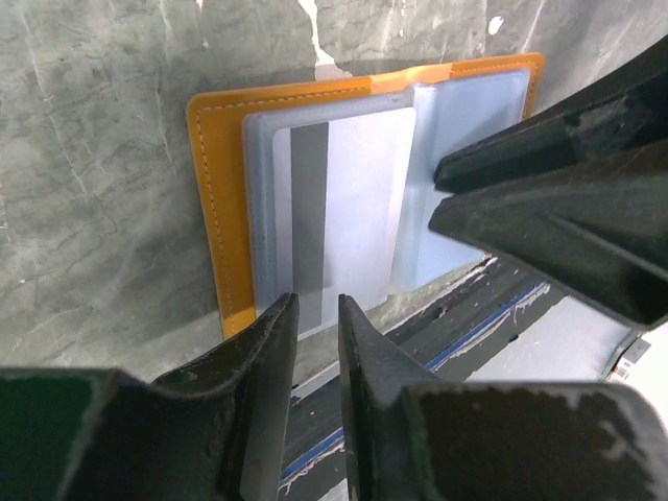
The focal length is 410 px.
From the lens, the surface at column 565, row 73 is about 21 cm away.
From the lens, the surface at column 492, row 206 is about 13 cm away.
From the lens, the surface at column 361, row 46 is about 13 cm away.
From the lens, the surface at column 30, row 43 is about 8 cm away.
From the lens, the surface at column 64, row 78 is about 9 cm away.
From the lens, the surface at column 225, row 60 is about 11 cm away.
